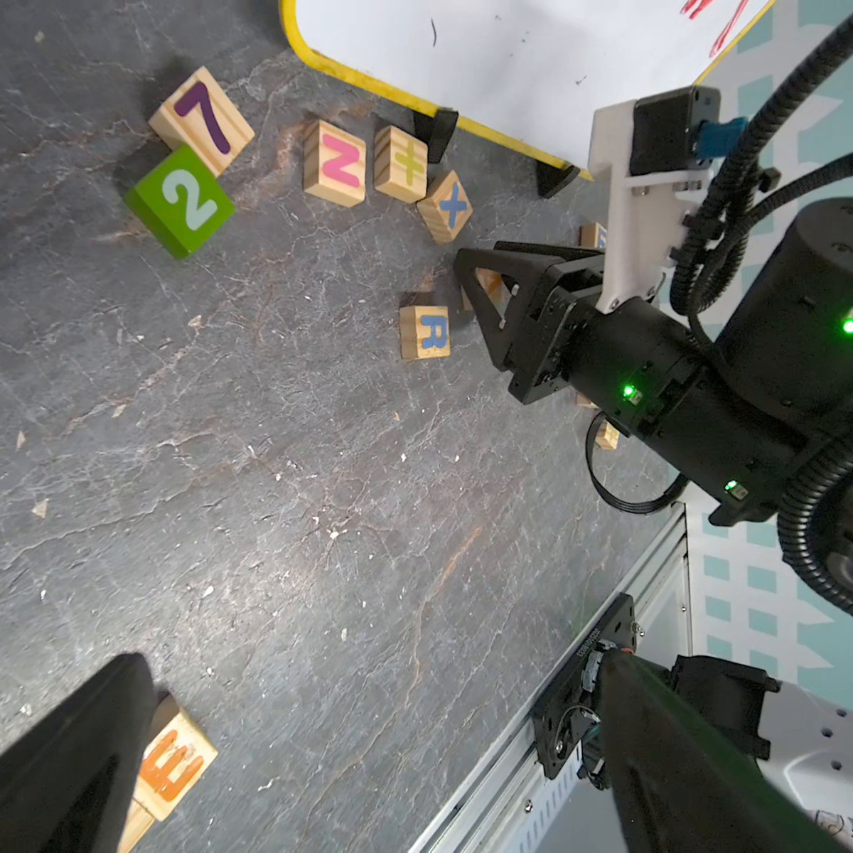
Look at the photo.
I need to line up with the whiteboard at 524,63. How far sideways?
3.5 in right

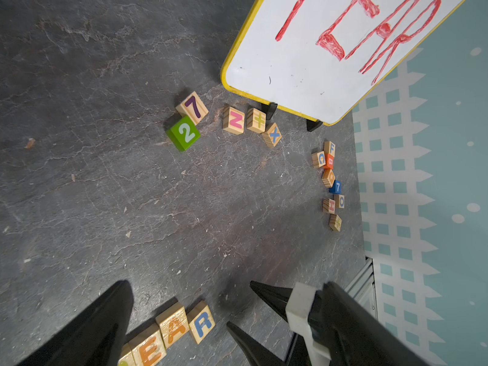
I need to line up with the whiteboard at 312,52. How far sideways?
4.9 in right

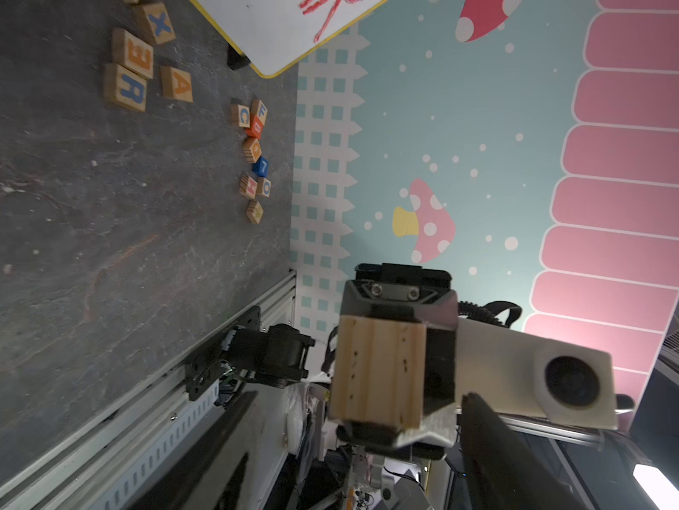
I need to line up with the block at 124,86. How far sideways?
8.6 in left

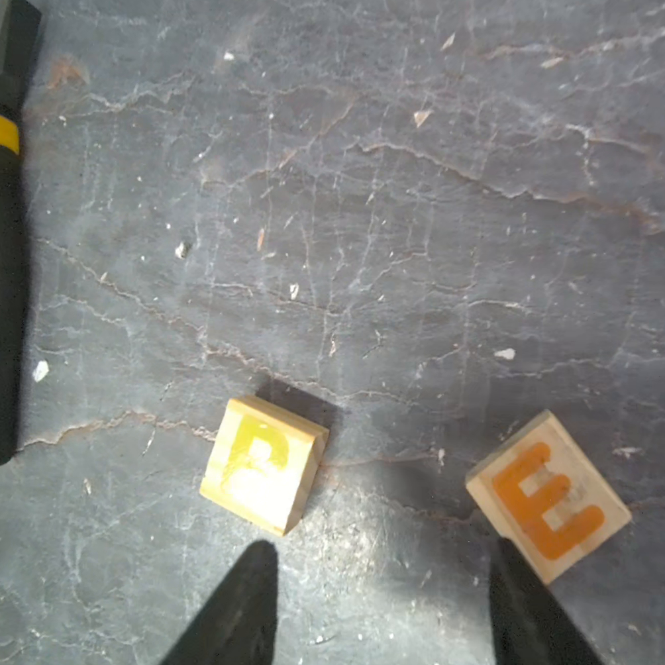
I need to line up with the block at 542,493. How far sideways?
1.6 in right

